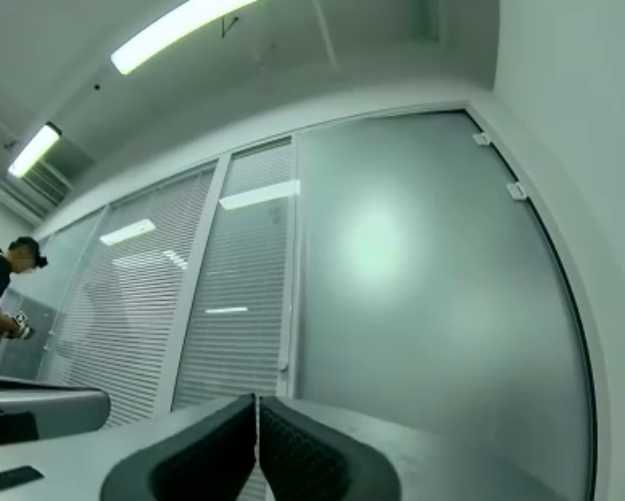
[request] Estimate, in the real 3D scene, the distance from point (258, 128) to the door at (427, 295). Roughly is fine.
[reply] 1.4m or so.
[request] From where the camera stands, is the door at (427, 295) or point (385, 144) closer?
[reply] The door at (427, 295) sits closer.
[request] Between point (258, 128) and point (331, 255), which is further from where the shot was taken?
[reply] That would be point (258, 128).
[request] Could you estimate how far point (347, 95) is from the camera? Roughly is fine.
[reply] The camera is 1.4m from point (347, 95).
